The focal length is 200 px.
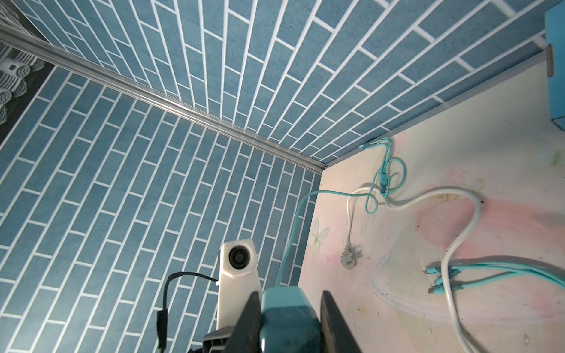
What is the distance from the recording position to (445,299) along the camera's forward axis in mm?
241

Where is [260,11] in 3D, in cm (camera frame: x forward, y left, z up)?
(31.6, 3.2, 23.2)

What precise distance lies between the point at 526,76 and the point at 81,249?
905mm

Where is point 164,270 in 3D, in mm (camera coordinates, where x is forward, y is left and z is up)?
(566, 331, -248)

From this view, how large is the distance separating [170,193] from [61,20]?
424 millimetres

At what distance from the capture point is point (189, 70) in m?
0.492

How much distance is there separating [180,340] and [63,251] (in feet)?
1.198

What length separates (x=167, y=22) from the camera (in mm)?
387

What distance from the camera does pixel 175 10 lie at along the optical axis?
359 mm

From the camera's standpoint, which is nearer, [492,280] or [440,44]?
[492,280]

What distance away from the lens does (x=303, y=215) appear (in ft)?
2.353

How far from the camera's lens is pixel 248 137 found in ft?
2.266

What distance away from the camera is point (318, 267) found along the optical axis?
53.2cm

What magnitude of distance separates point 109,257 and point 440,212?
74.4 cm

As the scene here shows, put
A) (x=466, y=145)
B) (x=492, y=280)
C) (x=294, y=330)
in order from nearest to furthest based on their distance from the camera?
(x=294, y=330) → (x=492, y=280) → (x=466, y=145)

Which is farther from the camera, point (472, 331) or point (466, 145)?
point (466, 145)

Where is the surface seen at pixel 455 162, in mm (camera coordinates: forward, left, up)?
(286, -249, 18)

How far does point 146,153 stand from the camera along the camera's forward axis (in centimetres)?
60.8

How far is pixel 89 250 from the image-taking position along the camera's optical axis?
527mm

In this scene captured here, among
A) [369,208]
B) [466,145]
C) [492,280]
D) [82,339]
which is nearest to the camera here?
[492,280]

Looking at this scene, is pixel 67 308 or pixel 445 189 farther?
pixel 67 308

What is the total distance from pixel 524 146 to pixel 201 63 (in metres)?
0.547

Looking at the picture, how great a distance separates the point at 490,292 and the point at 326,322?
0.258m
